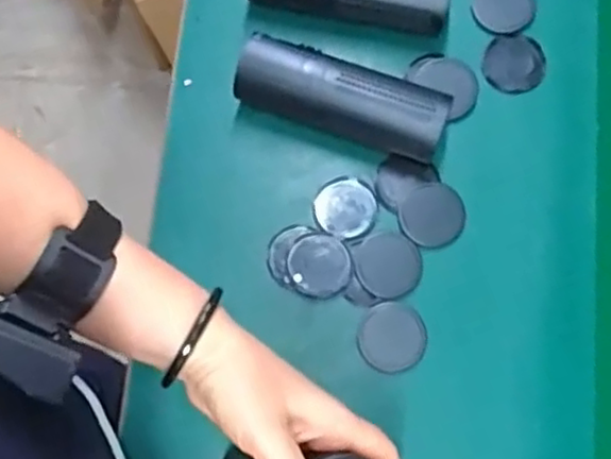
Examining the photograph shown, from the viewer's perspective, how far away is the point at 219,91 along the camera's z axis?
608 millimetres

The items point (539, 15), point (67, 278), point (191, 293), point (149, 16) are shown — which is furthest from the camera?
point (149, 16)

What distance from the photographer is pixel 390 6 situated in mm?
588

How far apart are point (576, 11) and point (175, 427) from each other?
0.474m

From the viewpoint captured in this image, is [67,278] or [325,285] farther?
[325,285]

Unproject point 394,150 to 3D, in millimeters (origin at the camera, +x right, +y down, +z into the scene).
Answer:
(70, -63, 591)

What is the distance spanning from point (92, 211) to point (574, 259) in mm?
373

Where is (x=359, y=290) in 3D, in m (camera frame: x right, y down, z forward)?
(0.041, 0.047, 0.568)

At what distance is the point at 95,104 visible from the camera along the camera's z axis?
141.6 cm

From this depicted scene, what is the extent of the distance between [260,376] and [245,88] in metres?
0.276

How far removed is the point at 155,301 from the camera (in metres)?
0.376

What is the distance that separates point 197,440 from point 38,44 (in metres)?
1.104

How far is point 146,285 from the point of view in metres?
0.375

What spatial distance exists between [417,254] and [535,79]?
179 mm

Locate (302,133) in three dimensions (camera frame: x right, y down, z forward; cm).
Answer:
(-0.3, -7.8, 59.7)

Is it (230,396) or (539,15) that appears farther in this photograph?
(539,15)

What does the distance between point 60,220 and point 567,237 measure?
0.392m

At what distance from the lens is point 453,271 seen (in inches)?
22.42

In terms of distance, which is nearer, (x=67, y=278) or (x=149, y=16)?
(x=67, y=278)

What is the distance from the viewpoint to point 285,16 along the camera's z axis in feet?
2.023

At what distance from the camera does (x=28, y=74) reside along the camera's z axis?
141.0 cm

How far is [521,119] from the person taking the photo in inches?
23.89

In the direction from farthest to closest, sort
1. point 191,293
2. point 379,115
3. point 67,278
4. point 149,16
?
point 149,16, point 379,115, point 191,293, point 67,278
